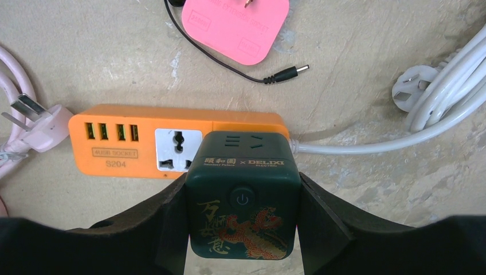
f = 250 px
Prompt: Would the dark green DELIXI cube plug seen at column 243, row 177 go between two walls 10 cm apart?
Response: Yes.

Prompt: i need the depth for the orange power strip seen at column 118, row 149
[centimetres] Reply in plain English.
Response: Roughly 18.1 cm from the viewpoint.

